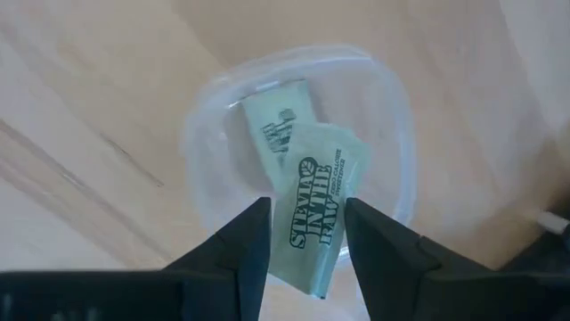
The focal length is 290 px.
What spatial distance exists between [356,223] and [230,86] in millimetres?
96

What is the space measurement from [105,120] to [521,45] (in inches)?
9.10

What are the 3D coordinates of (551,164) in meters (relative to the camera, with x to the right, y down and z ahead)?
(0.178, 0.003, 0.191)

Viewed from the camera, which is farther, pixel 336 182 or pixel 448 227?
pixel 448 227

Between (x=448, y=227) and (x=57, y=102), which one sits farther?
(x=448, y=227)

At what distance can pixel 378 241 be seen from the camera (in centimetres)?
7.6

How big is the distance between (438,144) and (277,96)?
0.340 feet

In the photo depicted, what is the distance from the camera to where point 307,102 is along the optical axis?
0.495 ft

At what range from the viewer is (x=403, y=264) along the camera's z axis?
63mm

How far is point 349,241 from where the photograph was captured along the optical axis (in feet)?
0.324

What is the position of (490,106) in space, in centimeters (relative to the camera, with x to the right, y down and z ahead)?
(12.4, -3.2, 17.2)

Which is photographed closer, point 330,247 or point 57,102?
point 330,247

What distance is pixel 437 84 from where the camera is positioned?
0.164 m

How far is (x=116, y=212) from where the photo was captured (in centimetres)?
15.9

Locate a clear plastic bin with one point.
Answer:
(391, 142)

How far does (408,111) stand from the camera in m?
0.167

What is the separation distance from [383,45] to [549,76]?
0.108 metres

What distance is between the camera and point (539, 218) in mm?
204
